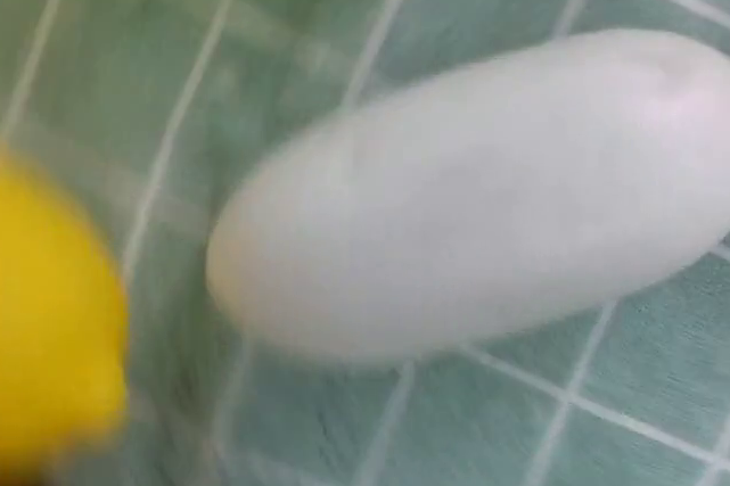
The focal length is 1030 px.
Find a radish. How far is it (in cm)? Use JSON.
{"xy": [481, 204], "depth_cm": 21.3}
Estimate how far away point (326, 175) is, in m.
0.23
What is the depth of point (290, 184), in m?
0.23
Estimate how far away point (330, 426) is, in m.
0.28
